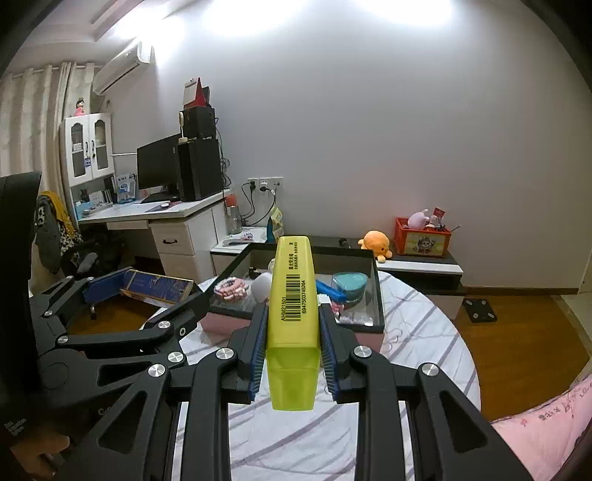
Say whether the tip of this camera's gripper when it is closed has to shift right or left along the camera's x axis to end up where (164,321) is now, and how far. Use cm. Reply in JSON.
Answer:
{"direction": "left", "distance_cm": 6.6}

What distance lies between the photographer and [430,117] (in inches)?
39.45

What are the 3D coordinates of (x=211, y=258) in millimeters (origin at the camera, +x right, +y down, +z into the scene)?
(-485, 25, 1323)

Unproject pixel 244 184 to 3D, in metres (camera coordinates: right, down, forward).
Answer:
(-0.317, -0.475, 1.483)

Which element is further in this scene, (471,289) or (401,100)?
(471,289)

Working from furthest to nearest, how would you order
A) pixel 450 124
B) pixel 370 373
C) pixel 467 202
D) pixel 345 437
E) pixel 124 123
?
pixel 124 123 → pixel 467 202 → pixel 450 124 → pixel 345 437 → pixel 370 373

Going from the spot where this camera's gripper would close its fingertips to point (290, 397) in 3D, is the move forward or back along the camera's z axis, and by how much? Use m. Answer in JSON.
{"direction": "back", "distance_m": 0.031}

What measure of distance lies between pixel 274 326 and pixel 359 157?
1.354 m

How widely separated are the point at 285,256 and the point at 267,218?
1.428 m

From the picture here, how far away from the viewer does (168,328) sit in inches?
3.78

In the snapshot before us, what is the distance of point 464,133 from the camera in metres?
0.968

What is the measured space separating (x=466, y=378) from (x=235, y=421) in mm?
306

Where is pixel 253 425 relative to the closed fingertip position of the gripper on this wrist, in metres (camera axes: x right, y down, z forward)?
(-0.043, 0.156, 0.071)

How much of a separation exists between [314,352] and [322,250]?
40.2 cm

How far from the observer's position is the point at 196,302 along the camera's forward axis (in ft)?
0.433

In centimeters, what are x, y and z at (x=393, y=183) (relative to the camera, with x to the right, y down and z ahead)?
(62.1, -42.8, 125.0)

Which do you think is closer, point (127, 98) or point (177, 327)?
point (177, 327)

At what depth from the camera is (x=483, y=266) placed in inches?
50.03

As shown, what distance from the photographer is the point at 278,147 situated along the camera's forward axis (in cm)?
132.2

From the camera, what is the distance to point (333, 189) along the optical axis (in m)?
1.363

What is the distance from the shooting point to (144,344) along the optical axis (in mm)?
84

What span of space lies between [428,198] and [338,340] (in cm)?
146.8

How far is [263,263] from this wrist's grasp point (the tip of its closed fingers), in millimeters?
399

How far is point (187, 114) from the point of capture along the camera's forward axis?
1.066 m

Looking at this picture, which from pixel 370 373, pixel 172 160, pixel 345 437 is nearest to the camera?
pixel 370 373

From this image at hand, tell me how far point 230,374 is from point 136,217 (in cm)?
145.0

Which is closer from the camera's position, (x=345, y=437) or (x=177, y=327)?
(x=177, y=327)
